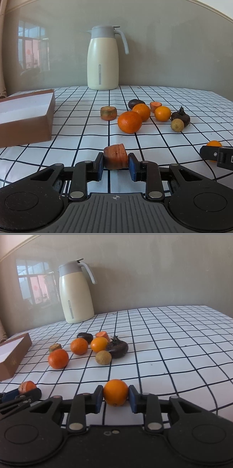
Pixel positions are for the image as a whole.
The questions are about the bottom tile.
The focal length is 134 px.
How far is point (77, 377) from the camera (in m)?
0.22
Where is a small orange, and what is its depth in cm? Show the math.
Location: (116, 392)
Edges: (114, 406), (116, 379)
Span in pixels = sqrt((116 - 114)**2 + (406 - 379)**2) = 27 px
Actual span ~ 2.8 cm
Depth = focal length * actual span / span in pixels = 134 * 2.8 / 27 = 13.9 cm
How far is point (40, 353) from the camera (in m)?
0.33
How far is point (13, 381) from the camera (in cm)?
23.1
